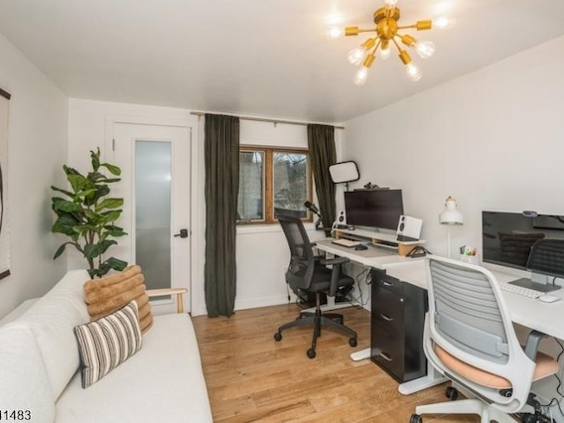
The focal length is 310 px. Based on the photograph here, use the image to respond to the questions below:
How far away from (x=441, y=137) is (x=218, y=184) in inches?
90.9

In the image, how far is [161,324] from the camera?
2.20m

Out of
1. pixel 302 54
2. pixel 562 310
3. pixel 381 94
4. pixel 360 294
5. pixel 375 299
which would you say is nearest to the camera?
pixel 562 310

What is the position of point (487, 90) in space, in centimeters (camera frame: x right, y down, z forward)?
(154, -90, 223)

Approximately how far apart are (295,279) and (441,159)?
5.62 ft

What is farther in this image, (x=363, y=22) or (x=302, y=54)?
(x=302, y=54)

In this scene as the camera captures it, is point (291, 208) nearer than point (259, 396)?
No

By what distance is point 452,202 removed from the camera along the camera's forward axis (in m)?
2.26

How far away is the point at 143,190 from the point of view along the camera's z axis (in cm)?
343

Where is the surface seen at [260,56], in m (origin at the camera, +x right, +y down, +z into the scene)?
(-0.14, -1.08, 2.14)

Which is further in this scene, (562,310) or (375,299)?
(375,299)

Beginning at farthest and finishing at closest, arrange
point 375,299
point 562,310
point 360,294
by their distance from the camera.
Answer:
point 360,294, point 375,299, point 562,310

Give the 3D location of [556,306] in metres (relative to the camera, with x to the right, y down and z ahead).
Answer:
(1.40, 0.48, 1.51)

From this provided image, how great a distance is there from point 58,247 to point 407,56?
320 cm

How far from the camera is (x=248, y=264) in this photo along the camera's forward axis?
380 cm

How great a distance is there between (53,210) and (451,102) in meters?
3.48

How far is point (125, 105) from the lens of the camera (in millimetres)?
3335

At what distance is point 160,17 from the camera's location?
1705 millimetres

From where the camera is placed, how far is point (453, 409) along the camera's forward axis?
1756 mm

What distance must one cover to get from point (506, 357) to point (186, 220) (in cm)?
309

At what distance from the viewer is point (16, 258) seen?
2.10m

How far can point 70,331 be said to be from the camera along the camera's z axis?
1584 millimetres

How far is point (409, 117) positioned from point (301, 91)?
3.66 feet
